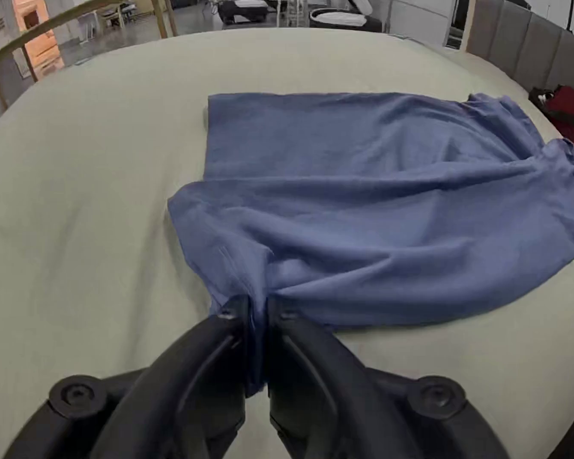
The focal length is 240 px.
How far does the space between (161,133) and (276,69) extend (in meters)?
0.265

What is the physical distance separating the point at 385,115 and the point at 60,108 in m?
0.635

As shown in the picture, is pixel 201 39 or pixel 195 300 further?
pixel 201 39

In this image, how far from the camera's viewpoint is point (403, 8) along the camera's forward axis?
187.8cm

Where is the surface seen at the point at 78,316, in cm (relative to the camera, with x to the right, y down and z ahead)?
(-15.2, 7.4, 13.2)

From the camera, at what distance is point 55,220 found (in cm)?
17.5

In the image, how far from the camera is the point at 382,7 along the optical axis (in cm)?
214.4

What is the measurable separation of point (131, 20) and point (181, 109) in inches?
291.88

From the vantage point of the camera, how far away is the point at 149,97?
32.0cm

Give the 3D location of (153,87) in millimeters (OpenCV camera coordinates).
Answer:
(-242, -257, 346)

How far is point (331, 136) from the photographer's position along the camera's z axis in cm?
23.9

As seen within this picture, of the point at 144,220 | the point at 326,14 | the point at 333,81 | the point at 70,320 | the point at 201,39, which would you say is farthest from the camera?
the point at 326,14

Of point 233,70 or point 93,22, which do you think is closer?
point 233,70

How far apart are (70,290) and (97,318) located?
0.040 metres

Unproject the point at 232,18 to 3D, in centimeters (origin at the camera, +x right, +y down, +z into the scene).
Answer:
(-65.3, -281.4, 236.2)

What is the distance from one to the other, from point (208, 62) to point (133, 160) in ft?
1.109

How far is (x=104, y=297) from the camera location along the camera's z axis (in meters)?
0.145

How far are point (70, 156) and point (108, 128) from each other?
0.234 ft

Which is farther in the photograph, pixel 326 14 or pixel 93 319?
pixel 326 14

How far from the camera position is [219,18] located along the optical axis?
8.830 feet

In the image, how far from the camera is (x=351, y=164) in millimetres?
217

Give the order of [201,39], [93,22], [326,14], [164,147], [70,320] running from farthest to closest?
[93,22] → [326,14] → [201,39] → [164,147] → [70,320]

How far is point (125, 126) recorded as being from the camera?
10.64 inches
